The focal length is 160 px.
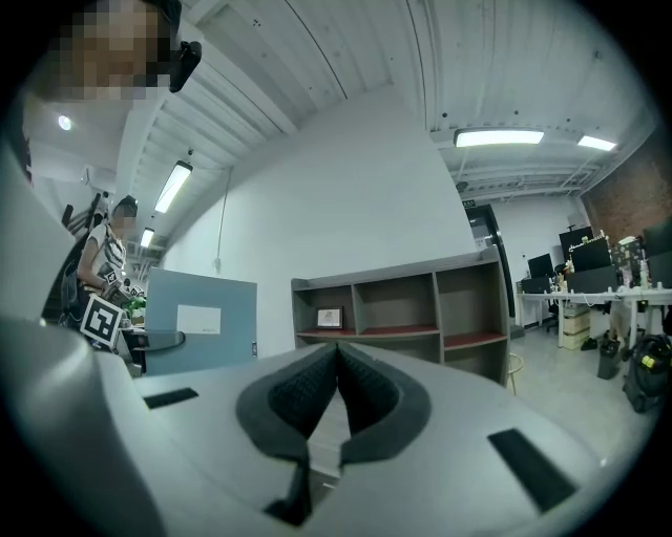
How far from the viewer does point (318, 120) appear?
1071 mm

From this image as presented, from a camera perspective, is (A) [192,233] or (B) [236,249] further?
(A) [192,233]

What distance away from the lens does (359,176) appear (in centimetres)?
83.8

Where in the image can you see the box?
(200, 321)

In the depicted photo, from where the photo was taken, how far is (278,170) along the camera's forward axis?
1146 mm

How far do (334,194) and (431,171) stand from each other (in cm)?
54.9

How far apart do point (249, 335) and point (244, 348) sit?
33mm

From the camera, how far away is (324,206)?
0.90 m

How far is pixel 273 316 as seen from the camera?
37.84 inches

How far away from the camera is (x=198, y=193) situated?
5.835ft

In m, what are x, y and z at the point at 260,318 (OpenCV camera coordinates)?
(-0.517, 0.360, 1.006)

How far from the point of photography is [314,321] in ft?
2.61

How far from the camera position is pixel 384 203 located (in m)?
0.76

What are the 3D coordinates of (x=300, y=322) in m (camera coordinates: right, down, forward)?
(-0.172, 0.277, 0.744)

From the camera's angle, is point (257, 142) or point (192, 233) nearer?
point (257, 142)

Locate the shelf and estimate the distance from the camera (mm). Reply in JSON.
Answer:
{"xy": [399, 305], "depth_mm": 653}

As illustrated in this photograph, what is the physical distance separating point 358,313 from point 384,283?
18.4 cm

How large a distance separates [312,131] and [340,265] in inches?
45.77

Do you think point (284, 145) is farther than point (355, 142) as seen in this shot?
Yes
